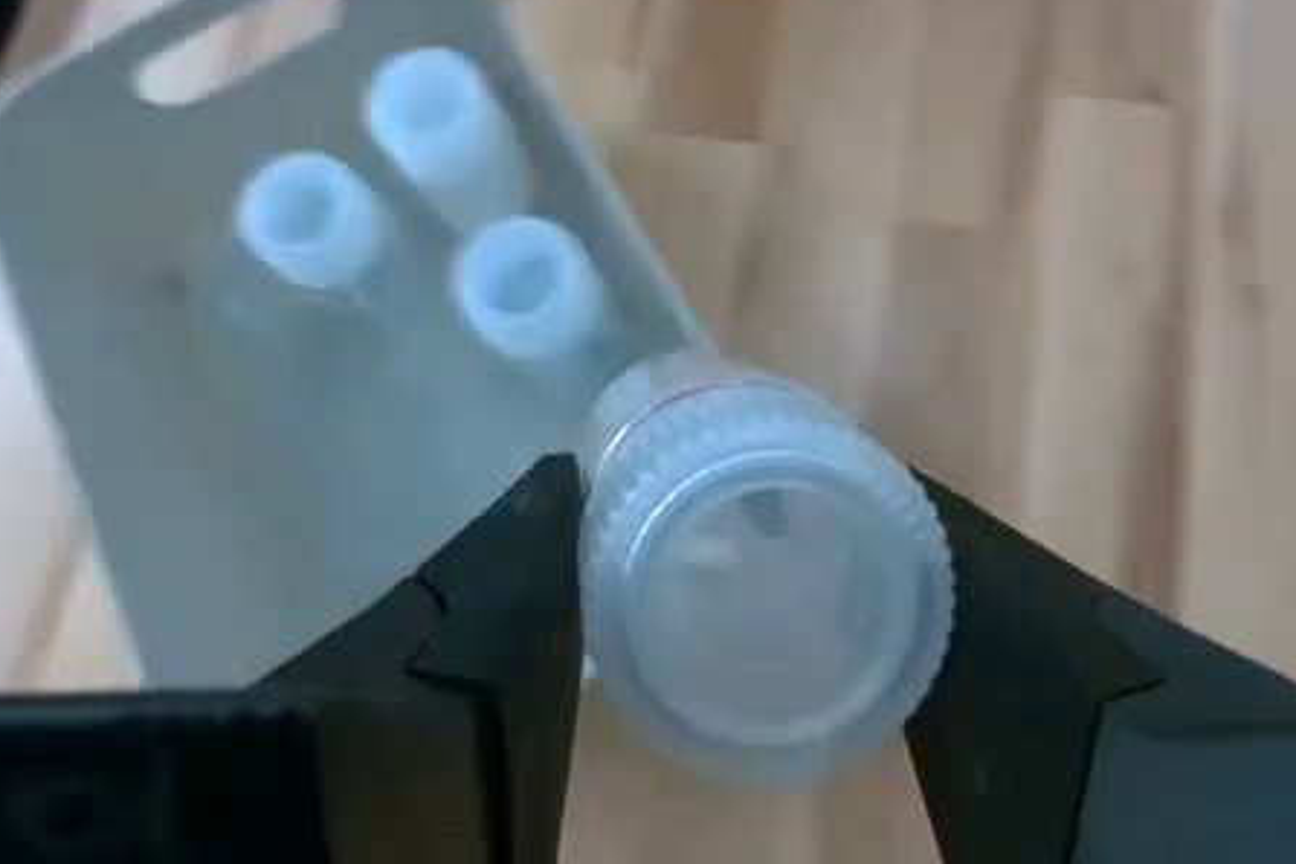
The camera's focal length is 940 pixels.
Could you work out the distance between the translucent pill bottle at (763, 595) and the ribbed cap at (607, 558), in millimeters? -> roughly 15 millimeters
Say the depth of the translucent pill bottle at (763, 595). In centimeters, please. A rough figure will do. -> Somewhere near 9 centimeters.
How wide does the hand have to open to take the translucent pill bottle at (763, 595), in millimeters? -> Approximately 33 millimeters.
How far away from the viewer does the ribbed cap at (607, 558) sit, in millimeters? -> It's about 85 millimeters away.
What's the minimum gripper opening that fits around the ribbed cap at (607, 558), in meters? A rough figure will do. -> My estimate is 0.03 meters.
